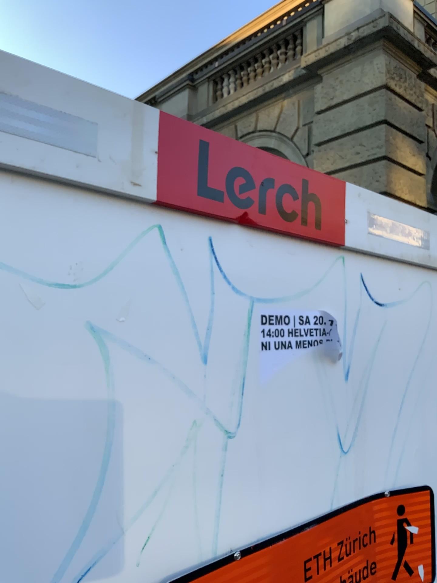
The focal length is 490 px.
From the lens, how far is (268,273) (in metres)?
0.96

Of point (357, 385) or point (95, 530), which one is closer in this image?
point (95, 530)

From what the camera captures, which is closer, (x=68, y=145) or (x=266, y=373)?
(x=68, y=145)

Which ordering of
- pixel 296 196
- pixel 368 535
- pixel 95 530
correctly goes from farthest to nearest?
pixel 368 535 → pixel 296 196 → pixel 95 530

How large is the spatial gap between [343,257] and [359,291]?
0.31 ft

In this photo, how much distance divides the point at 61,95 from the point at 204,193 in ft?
0.94

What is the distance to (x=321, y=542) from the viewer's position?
100 cm

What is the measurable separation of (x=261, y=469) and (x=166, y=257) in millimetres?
435

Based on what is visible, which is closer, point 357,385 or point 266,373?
point 266,373

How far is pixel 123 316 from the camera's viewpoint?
2.42ft

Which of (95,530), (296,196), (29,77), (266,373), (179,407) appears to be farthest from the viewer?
(296,196)

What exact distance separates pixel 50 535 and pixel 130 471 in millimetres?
132

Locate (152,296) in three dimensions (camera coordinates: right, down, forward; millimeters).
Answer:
(-104, 17, 780)

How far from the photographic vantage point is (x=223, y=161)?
0.86m

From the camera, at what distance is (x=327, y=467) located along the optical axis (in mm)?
1046

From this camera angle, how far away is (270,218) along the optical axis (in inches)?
37.3

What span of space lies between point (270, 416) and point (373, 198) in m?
0.63

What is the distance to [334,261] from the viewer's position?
1113 mm

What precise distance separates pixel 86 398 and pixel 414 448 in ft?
3.11

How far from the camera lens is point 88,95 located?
69 centimetres

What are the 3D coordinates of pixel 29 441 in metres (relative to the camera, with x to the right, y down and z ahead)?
(-0.24, 0.20, 0.63)

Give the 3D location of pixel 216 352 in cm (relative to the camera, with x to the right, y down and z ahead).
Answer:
(0, 12, 86)

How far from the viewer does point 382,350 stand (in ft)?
4.04
